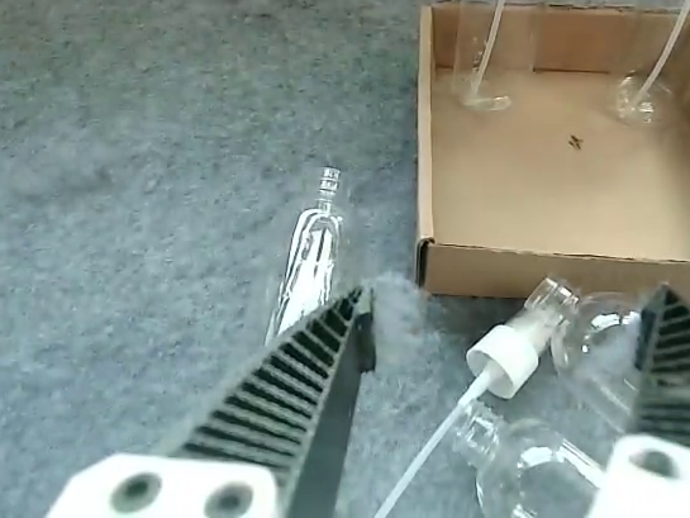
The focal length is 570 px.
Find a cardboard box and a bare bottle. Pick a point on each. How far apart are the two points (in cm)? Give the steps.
Cardboard box: at (427, 138), depth ~ 24.4 cm
Bare bottle: at (307, 272), depth ~ 25.2 cm
Difference in the image plane ~ 7.8 cm
Depth difference = 25.2 - 24.4 = 0.8 cm
Distance = sqrt(difference in the image plane**2 + depth difference**2) = sqrt(7.8**2 + 0.8**2) = 7.8 cm
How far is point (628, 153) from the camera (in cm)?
29.4
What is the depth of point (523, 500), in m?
0.194
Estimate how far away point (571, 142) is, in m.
0.298
